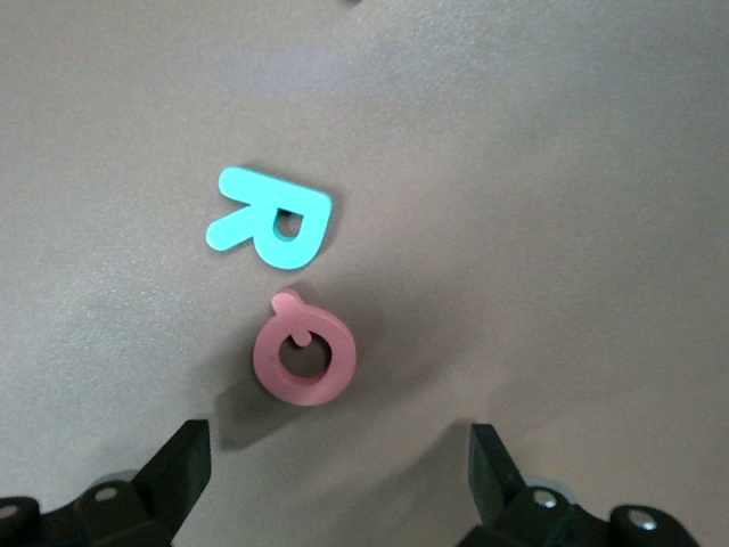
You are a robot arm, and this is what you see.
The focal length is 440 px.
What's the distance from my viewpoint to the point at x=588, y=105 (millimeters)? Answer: Estimated at 133 millimeters.
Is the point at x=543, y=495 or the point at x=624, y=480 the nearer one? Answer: The nearer one is the point at x=543, y=495.
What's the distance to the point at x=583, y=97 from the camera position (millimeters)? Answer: 132 millimeters, roughly.
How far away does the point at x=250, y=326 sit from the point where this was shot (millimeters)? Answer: Roughly 145 millimeters.
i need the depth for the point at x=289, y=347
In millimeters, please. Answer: Roughly 146 millimeters from the viewpoint.
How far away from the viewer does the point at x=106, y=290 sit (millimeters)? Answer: 142 millimeters from the camera.
